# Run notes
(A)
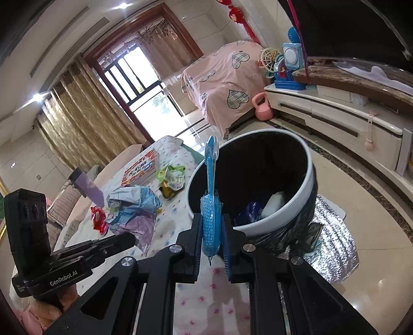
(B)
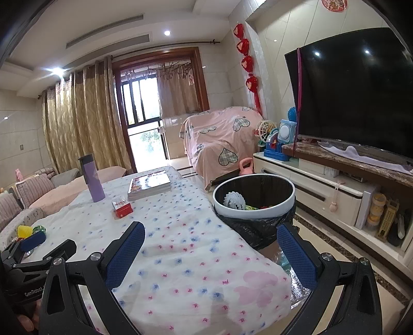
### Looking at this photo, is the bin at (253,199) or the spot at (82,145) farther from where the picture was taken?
spot at (82,145)

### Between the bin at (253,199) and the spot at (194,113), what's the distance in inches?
138.4

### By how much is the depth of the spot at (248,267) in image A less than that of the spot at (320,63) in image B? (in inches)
22.5

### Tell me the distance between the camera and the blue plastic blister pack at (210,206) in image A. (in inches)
4.5

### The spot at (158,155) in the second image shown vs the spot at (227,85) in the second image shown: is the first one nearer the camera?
Nope.

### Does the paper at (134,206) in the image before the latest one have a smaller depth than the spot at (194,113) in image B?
Yep.

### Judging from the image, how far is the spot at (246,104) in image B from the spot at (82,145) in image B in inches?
101.8

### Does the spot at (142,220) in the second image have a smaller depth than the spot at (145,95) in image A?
Yep.

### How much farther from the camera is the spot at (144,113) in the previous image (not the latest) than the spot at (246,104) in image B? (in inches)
49.8

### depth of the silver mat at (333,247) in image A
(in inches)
11.3

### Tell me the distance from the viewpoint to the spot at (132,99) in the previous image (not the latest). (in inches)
122.5

